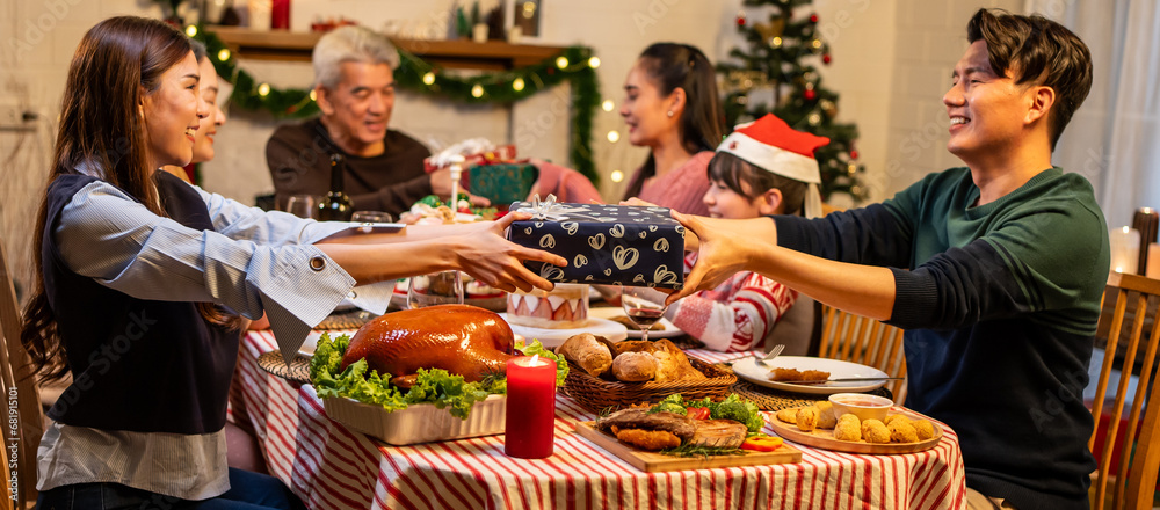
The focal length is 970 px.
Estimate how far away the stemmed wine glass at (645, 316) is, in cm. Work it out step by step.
Endpoints: (644, 287), (644, 341)
Physical span ≈ 10.5 cm
Apparent span = 341 − 287 = 54 px
Depth = focal length × physical span / apparent span = 970 × 10.5 / 54 = 188.6 cm
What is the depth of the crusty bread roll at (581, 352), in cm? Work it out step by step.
Endpoints: (564, 341), (610, 371)
Physical span ≈ 9.1 cm
Apparent span = √((610 − 564)² + (371 − 341)²) = 55 px
Depth = focal length × physical span / apparent span = 970 × 9.1 / 55 = 160.5 cm
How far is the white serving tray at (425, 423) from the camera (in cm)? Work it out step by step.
Endpoints: (328, 416), (505, 414)
Physical span ≈ 25.8 cm
Apparent span = √((505 − 328)² + (416 − 414)²) = 177 px
Depth = focal length × physical span / apparent span = 970 × 25.8 / 177 = 141.4 cm
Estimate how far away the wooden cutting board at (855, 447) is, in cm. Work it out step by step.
Endpoints: (773, 430), (942, 430)
Physical span ≈ 25.5 cm
Apparent span = 942 − 773 = 169 px
Depth = focal length × physical span / apparent span = 970 × 25.5 / 169 = 146.4 cm
